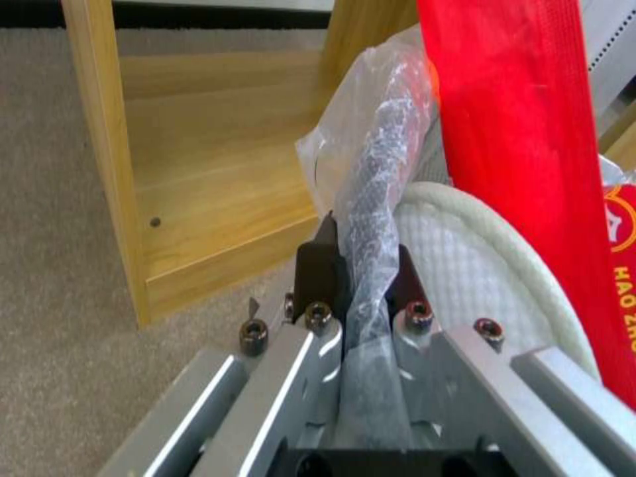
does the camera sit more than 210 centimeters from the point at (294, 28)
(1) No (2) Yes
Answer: 1
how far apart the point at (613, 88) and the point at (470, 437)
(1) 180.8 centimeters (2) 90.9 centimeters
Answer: 1
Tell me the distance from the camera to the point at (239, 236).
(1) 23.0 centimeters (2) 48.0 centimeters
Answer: 2
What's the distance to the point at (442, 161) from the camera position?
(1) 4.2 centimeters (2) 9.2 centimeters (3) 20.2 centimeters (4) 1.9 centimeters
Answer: 3
